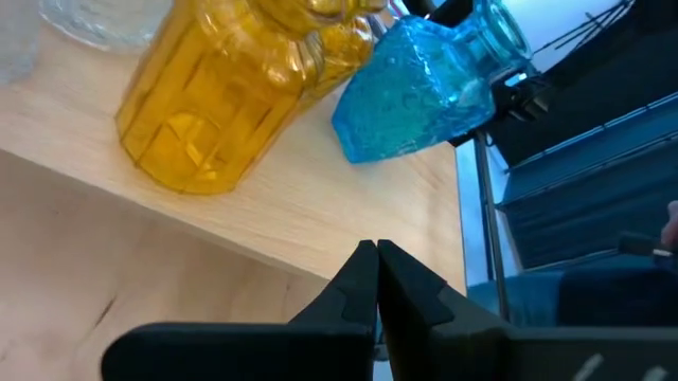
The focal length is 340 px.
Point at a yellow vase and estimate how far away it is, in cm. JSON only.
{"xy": [229, 70], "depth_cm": 12.3}
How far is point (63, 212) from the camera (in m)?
0.252
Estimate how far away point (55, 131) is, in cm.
14.3
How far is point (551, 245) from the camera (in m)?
2.660
